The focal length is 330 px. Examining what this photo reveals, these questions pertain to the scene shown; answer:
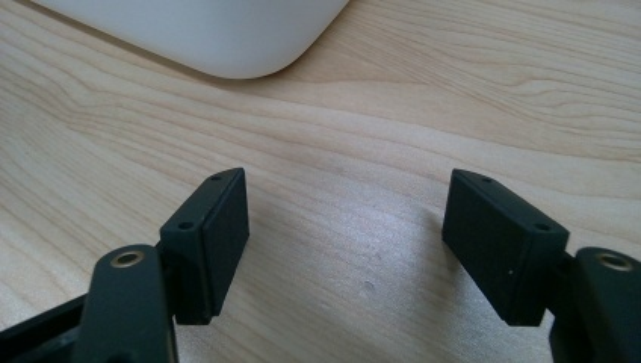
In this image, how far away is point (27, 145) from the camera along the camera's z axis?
0.122 m

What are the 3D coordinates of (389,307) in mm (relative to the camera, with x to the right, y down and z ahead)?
(20, 37, 96)

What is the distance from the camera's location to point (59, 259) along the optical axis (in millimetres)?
102

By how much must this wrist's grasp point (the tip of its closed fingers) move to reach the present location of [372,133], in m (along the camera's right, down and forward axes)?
(0.011, -0.025, 0.013)

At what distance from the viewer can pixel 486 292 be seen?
0.075 meters

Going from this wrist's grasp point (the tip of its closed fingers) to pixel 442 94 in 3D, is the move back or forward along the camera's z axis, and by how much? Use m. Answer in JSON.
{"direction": "forward", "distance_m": 0.022}

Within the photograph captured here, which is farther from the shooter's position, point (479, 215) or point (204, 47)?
point (204, 47)

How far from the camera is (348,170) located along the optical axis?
0.117 m

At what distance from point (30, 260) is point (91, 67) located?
0.085 meters

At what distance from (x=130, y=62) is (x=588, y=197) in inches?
7.38

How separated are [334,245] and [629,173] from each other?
0.110m

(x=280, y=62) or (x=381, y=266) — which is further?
(x=280, y=62)

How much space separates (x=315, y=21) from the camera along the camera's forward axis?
0.124 metres

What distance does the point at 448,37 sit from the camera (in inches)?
5.98

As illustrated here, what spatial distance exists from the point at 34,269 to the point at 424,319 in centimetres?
11.8

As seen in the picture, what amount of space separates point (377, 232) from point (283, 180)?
37mm

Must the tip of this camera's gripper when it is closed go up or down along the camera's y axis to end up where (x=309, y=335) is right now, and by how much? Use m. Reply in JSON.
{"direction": "down", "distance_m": 0.037}

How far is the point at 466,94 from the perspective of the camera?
135 mm

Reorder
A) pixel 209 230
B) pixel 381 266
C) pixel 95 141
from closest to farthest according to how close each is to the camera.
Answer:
1. pixel 209 230
2. pixel 381 266
3. pixel 95 141

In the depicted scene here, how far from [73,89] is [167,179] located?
6.4 centimetres

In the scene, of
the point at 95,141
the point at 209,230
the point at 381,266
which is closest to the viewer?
the point at 209,230

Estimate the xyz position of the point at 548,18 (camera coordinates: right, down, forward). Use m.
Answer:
(0.111, -0.079, 0.159)

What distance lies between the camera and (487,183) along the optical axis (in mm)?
81

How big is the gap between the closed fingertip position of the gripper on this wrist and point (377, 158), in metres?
0.021

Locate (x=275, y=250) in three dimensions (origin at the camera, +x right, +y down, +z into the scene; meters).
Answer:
(-0.014, 0.022, 0.104)

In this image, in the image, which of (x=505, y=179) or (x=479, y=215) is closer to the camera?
(x=479, y=215)

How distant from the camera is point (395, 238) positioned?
0.106 meters
